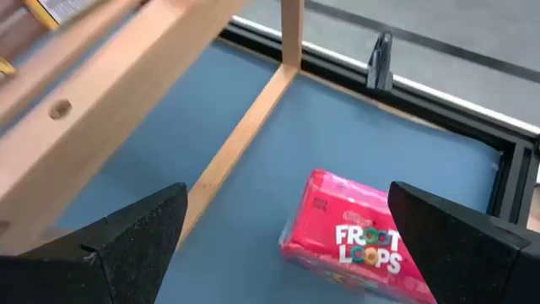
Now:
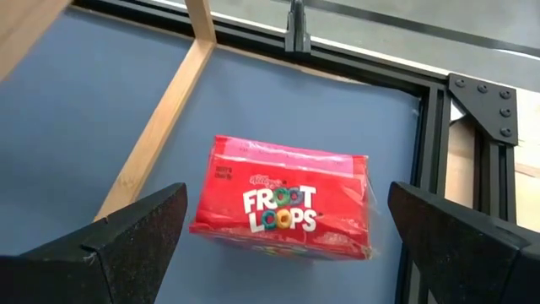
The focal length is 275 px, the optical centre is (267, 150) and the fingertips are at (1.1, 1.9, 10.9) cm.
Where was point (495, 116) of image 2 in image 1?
out of view
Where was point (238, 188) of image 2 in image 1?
[332, 220]
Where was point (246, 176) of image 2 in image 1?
[340, 210]
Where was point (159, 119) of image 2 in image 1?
[241, 133]
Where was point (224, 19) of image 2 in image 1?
[311, 49]
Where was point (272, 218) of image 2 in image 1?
[361, 253]
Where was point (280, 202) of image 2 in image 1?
[369, 240]
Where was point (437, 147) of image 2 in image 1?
[517, 206]
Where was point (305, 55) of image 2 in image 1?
[385, 93]
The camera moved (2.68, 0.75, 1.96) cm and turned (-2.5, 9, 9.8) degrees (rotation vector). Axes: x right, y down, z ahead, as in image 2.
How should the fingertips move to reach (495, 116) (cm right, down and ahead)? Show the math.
In image 1: out of view, so can't triangulate
Estimated depth ≈ 24.6 cm
Right of the camera ≈ 20.8 cm
Down from the camera ≈ -3.0 cm
Offset = (right, down, depth) - fingertips = (20.8, -3.0, 24.6) - (1.1, 1.9, 10.9) = (19.7, -4.9, 13.7) cm
Between the fingers? no
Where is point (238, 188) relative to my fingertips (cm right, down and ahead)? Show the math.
In image 1: (332, 220)
Lens distortion: small
Corrected for the turn = (332, 220) rotated by (2.5, -9, -9.8) degrees = (297, 198)
Shift in x = 297 - 238 = 59 px
Pixels from centre = 297 - 267 = 30 px
Depth = (focal length * move right - pixels from centre * move ahead) / shift = (275 * 2.68 - 30 * 1.96) / 59 = (737 - 58.8) / 59 = 678.2 / 59 = 11.5 cm
Right of the camera = (x - centre x) * depth / focal length = (238 - 267) * 11.5 / 275 = -1.2 cm
Down from the camera = (y - centre y) * depth / focal length = (188 - 150) * 11.5 / 275 = 1.6 cm
Offset = (right, down, depth) - fingertips = (-1.2, 1.6, 11.5) - (1.1, 1.9, 10.9) = (-2.3, -0.3, 0.6) cm
Between the fingers? maybe
